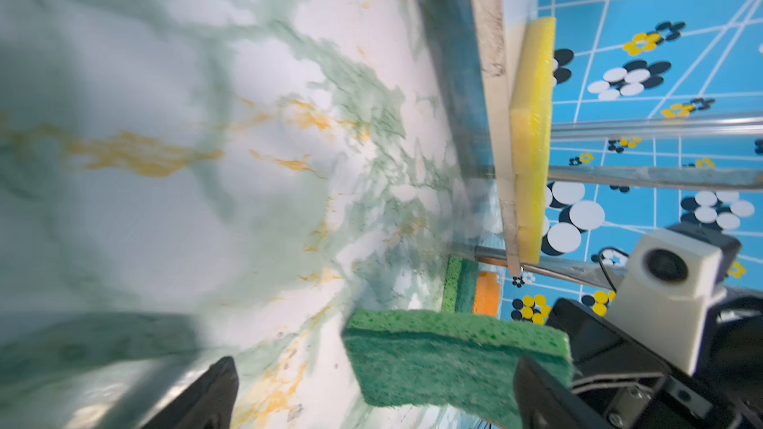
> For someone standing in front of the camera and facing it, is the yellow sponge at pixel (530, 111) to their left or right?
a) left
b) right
a)
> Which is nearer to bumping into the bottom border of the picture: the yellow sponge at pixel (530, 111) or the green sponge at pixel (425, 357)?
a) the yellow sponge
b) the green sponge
b)
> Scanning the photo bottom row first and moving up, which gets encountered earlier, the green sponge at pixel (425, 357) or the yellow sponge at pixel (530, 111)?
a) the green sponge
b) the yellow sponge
a)
